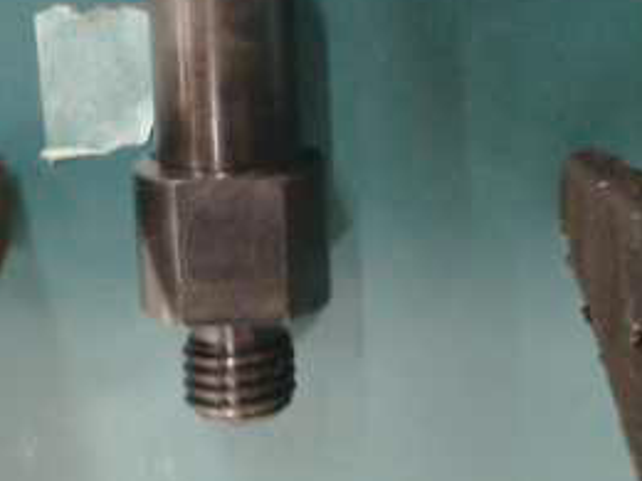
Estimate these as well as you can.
1. In the actual world, the pale tape square located at (95, 75) is how far from the surface at (606, 28)? If it isn't there, say 'null'.
roughly 52 mm
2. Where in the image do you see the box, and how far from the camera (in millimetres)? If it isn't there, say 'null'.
null
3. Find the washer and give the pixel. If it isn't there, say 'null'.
null
